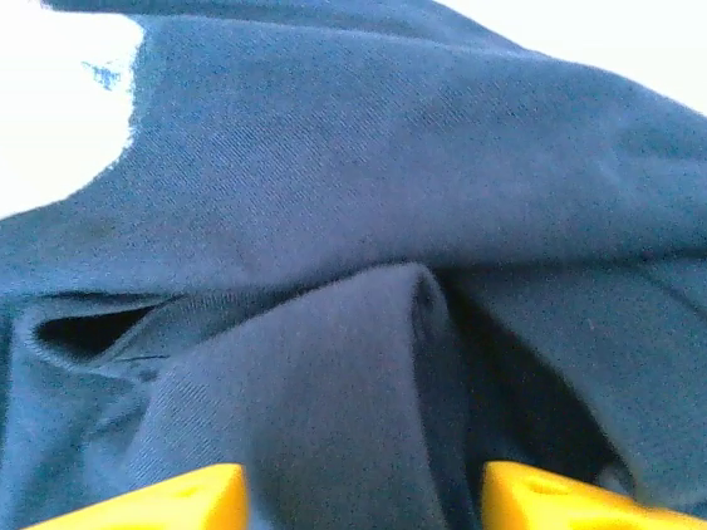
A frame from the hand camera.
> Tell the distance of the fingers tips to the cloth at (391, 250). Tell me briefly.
45 millimetres in a straight line.
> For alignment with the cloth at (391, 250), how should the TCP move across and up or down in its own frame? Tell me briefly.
Go 5 millimetres right and 41 millimetres up.
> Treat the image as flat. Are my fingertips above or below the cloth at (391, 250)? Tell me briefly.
In the image, the fingertips are below the cloth at (391, 250).
